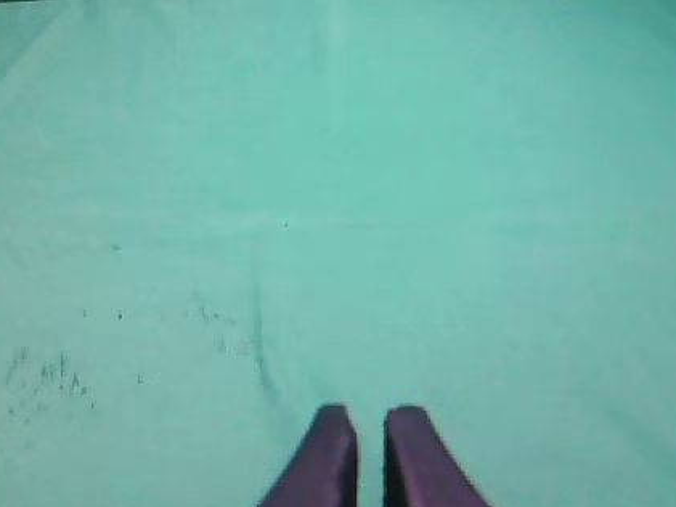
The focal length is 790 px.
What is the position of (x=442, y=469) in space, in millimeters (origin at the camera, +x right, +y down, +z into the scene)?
(12, 26, 94)

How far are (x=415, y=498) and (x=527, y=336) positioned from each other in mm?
241

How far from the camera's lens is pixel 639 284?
1.111 ft

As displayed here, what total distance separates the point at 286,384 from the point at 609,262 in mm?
155

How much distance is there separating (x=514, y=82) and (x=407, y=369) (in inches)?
9.95

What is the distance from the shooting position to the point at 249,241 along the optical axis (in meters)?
0.388

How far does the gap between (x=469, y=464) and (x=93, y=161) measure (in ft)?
0.962

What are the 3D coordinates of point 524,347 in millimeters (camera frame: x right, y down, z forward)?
(75, 38, 316)

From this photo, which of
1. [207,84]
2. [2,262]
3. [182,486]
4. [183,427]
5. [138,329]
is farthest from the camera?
[207,84]

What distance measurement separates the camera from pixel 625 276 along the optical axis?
34.3 centimetres

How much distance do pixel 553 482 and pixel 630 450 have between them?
0.031 metres

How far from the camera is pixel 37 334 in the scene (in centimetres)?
35.1

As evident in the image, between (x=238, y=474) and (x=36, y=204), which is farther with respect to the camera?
(x=36, y=204)

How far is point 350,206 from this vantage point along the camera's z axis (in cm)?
40.4

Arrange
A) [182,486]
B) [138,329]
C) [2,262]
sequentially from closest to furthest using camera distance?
[182,486] → [138,329] → [2,262]

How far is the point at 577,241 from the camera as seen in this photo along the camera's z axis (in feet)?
1.197

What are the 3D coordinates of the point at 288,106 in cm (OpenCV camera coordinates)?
(-3.1, -9.2, 49.4)

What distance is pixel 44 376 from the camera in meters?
0.330

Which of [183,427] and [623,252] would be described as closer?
[183,427]

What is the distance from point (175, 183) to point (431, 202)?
142mm

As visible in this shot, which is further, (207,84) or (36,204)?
(207,84)

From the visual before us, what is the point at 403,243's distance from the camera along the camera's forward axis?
1.232 ft

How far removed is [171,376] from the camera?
32.3cm
